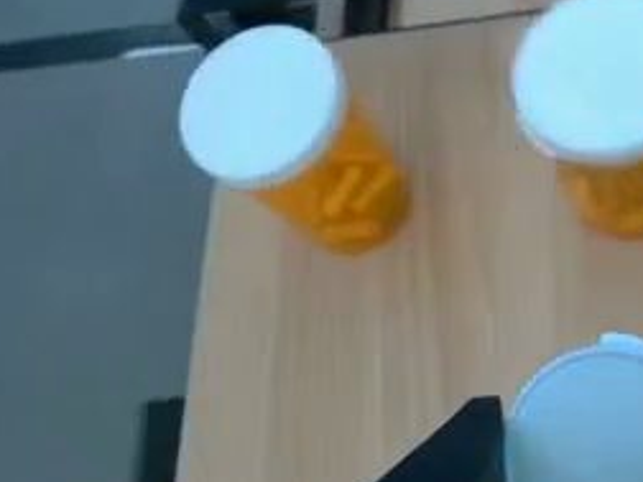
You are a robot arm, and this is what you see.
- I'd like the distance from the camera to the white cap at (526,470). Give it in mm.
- 95 millimeters.
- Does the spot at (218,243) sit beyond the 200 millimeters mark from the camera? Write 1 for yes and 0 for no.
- 1
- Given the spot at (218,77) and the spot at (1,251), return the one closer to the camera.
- The spot at (218,77).
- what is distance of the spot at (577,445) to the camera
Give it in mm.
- 94 millimeters.
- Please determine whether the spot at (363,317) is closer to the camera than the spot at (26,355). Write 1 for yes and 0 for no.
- 1
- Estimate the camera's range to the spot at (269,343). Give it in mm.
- 271 millimeters.
